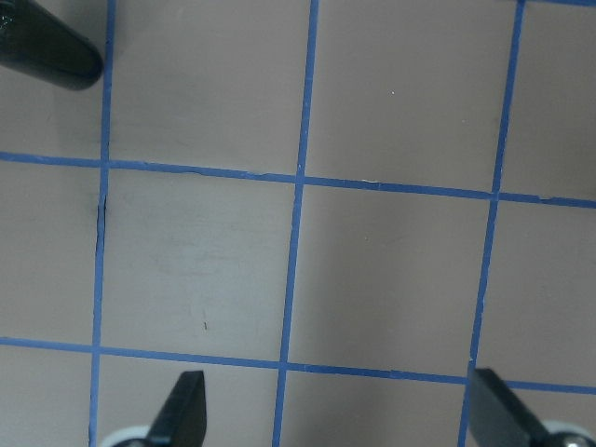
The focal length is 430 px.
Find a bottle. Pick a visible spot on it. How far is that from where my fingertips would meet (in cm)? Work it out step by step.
Where the fingertips would meet: at (333, 379), depth ≈ 16.0 cm
Bottle: at (47, 51), depth ≈ 41.2 cm
Forward = object depth − fingertip depth = 41.2 − 16.0 = 25.2 cm
Right of the fingertips ≈ -25.6 cm
Down from the fingertips ≈ -22.3 cm
Distance = √(forward² + right² + down²) = √(25.2² + (-25.6)² + (-22.3)²) = 42.3 cm
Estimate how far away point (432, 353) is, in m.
0.55
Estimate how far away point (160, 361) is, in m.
0.55
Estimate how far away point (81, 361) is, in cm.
55.3
